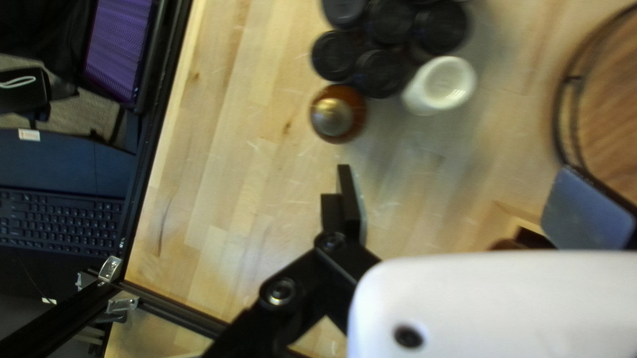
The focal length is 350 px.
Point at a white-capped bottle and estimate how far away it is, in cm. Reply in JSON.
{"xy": [439, 87], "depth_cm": 28.2}
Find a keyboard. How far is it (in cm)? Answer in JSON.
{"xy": [60, 222], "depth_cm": 73.4}
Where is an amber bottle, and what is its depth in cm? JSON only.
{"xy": [338, 114], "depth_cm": 27.7}
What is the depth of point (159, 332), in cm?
52.9
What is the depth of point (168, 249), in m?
0.502
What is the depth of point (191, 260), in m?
0.499
